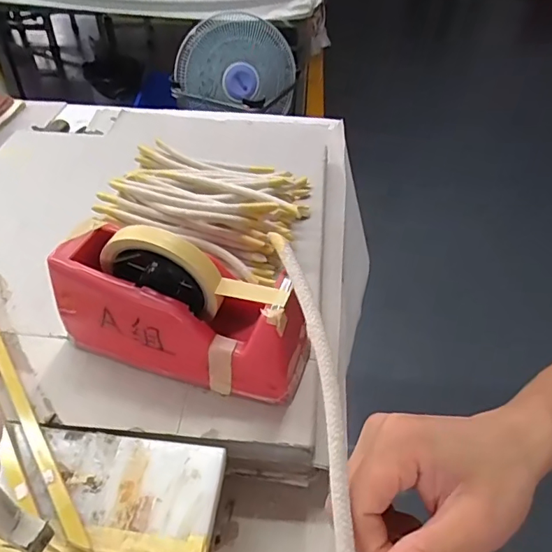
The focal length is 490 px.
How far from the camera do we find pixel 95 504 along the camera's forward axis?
1.101 ft

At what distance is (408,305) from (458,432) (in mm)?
1969

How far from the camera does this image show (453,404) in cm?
162.2

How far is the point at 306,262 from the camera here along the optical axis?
1.662 ft

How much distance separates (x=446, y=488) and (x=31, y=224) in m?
0.517

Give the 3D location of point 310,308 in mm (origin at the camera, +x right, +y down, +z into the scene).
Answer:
(20, 18, 279)

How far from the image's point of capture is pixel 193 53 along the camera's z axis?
1.578m

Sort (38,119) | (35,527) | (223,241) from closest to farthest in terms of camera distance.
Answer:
(35,527)
(223,241)
(38,119)

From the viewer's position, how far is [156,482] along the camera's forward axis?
1.140 ft

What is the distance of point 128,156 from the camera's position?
640mm

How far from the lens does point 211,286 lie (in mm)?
362

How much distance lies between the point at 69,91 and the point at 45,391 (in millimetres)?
2346

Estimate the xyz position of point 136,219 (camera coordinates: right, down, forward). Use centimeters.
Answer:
(-14.2, -5.8, 50.2)

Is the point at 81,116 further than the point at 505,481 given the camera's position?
Yes

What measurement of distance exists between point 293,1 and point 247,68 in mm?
267

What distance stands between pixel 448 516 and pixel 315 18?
6.020ft

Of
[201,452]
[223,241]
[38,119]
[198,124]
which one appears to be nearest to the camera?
[201,452]

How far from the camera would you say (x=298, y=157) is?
0.742 m

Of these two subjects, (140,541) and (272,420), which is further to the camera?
(272,420)

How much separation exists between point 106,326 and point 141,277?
4.8 cm

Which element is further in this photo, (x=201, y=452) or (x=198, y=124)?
(x=198, y=124)

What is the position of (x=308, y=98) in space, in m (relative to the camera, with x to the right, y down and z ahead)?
(0.143, -0.781, 2.165)

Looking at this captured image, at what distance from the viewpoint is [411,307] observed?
2181mm
